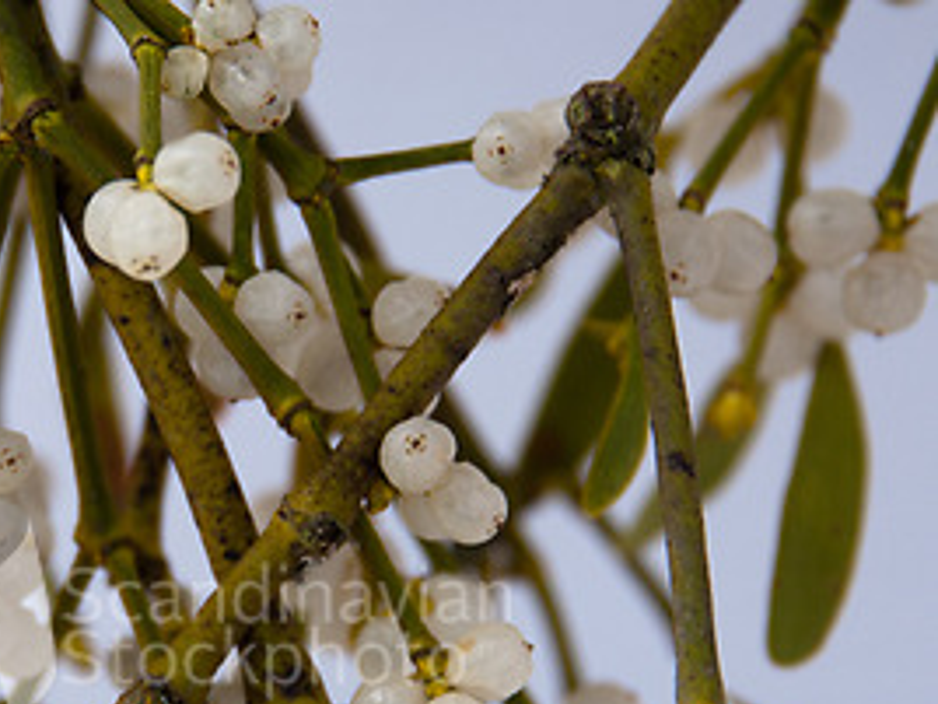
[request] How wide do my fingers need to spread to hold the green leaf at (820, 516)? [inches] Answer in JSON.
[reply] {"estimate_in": 0.4}
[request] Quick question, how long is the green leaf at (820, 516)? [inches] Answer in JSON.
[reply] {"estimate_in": 1.6}
